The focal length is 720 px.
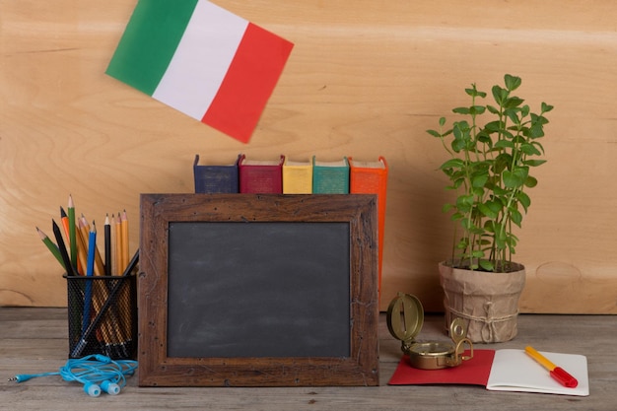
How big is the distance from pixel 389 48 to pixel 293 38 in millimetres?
173

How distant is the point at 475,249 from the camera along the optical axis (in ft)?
4.07

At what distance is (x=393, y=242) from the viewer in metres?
1.31

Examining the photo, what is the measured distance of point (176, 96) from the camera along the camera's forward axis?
1276mm

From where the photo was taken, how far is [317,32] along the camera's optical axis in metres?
1.28

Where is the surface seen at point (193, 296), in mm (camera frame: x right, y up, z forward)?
(-149, -118, 931)

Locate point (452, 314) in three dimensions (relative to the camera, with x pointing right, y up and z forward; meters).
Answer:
(0.23, -0.17, 1.14)

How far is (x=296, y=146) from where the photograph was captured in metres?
1.29

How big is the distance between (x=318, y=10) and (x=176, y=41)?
0.84 feet

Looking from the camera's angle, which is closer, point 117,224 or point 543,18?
point 117,224

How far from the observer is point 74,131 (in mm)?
1290

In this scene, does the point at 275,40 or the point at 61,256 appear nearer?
the point at 61,256

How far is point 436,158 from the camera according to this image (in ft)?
4.23

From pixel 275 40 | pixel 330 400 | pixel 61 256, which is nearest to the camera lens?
pixel 330 400

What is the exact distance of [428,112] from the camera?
1.28 m

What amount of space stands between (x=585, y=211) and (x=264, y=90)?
623 millimetres

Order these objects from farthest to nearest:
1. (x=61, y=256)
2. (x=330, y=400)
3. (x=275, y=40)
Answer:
1. (x=275, y=40)
2. (x=61, y=256)
3. (x=330, y=400)

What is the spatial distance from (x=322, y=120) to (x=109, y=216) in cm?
42

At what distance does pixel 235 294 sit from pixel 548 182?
0.66 m

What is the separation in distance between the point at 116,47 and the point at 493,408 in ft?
2.87

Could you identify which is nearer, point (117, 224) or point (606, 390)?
point (606, 390)

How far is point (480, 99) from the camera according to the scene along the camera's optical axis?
4.19 feet

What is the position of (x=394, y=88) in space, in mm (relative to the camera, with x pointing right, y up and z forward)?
(154, 209, 1280)
